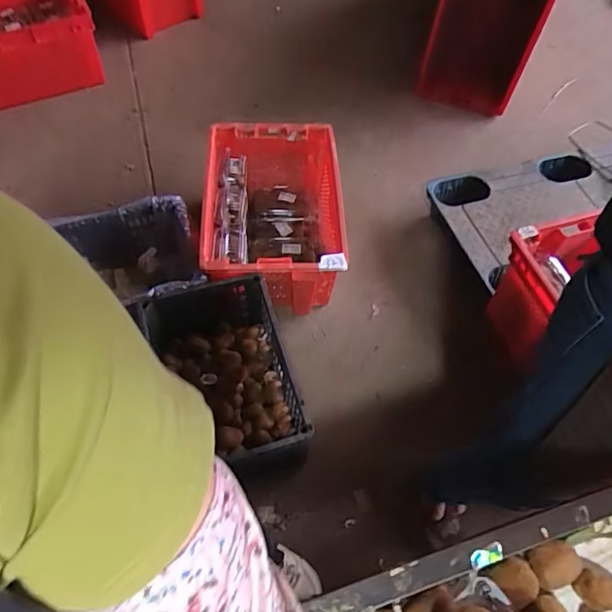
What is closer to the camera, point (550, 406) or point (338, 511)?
point (550, 406)

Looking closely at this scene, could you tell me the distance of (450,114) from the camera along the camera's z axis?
235.0 centimetres

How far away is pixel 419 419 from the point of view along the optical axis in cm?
136.0

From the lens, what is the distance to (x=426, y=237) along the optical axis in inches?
70.58

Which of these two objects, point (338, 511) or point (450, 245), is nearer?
point (338, 511)

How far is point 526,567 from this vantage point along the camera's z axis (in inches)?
21.39

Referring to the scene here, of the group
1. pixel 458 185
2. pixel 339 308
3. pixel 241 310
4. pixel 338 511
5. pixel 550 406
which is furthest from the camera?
pixel 458 185

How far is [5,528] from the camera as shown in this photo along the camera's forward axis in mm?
155

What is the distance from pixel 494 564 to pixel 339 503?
0.811m

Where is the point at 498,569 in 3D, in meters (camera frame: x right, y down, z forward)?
(0.219, 0.300, 0.538)

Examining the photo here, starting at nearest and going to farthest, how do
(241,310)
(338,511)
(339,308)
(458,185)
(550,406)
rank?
(550,406) < (338,511) < (241,310) < (339,308) < (458,185)

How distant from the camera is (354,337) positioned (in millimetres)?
1596

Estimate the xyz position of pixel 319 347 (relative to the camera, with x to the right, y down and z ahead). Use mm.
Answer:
(44, 139, 1582)

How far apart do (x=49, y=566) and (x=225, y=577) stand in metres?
0.083

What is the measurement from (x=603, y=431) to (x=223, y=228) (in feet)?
3.748

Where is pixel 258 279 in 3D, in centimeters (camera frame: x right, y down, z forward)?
(-13.4, -7.3, 132.5)

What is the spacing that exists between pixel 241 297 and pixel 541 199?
117.6cm

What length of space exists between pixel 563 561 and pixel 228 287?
3.415 feet

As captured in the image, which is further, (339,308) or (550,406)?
(339,308)

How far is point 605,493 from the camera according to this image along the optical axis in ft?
1.919

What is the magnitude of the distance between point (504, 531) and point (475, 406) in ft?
2.518

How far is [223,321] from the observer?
1.481 meters

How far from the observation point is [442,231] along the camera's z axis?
1770mm
